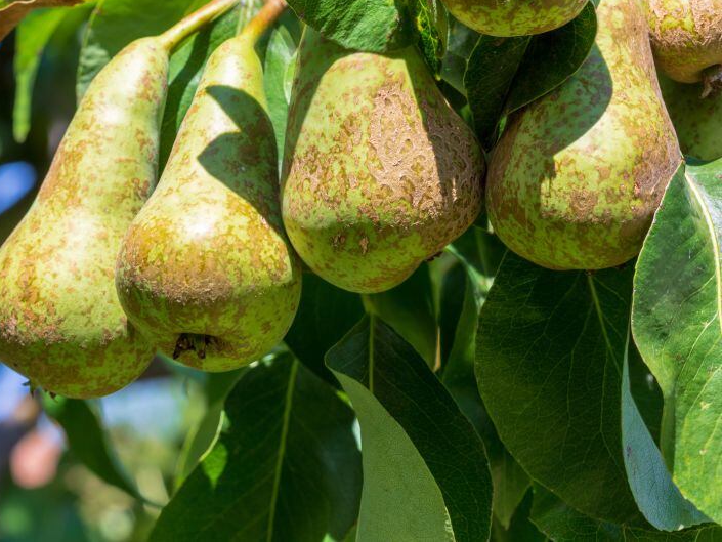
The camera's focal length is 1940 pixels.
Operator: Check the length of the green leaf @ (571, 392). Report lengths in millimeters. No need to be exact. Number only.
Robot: 91
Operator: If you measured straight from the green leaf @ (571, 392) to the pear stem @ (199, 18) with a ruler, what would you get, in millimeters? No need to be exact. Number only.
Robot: 174
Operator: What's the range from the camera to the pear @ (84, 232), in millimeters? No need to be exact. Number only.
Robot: 592
